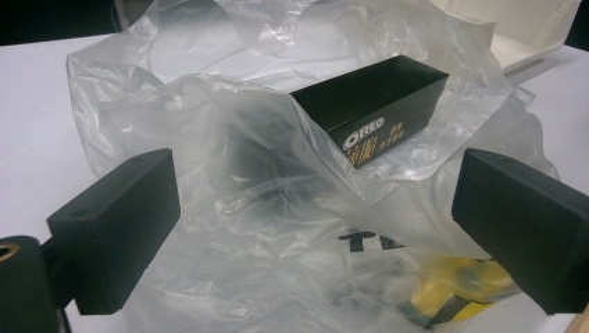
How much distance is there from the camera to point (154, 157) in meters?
0.081

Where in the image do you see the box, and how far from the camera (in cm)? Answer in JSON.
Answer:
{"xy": [375, 113], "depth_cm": 19.9}

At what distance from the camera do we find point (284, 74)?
1.028ft

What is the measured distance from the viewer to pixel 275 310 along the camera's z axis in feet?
0.465

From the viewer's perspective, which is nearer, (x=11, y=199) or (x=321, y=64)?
(x=11, y=199)

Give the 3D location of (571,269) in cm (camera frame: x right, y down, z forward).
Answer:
(5.6, 2.1, 6.1)

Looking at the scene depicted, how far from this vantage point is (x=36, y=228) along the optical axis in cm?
18.6

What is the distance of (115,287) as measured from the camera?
0.200 ft

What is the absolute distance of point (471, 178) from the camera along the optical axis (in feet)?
0.262

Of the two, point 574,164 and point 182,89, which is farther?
point 574,164

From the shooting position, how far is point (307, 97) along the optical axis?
0.198m

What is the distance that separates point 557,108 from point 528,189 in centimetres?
40.2

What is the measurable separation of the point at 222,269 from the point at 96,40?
374 mm

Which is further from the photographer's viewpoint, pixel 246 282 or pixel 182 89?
pixel 246 282

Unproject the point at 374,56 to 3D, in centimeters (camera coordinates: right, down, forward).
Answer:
(7.8, -10.8, 29.3)

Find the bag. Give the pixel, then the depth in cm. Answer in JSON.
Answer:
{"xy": [266, 208], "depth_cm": 14.0}

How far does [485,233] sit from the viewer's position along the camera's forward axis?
0.078 metres

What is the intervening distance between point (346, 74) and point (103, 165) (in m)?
0.171

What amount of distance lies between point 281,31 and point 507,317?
0.772ft
